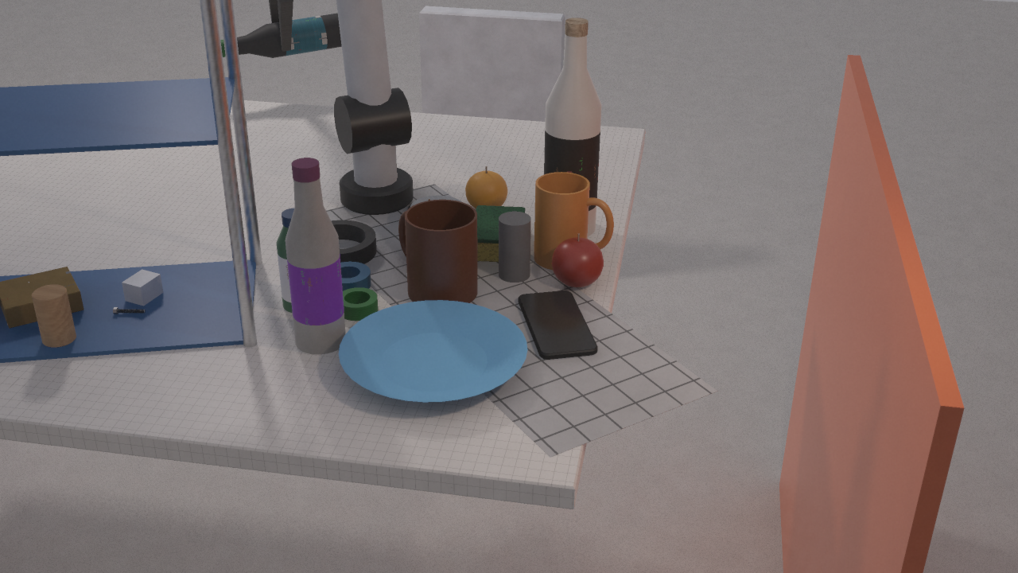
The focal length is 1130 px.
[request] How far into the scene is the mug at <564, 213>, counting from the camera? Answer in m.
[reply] approx. 1.47m
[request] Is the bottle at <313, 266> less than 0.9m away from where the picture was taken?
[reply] no
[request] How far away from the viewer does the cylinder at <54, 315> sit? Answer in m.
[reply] approx. 1.31m
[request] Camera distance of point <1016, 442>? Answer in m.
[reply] approx. 2.42m
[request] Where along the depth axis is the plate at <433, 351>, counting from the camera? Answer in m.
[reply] approx. 1.33m
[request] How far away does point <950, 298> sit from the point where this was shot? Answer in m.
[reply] approx. 2.96m
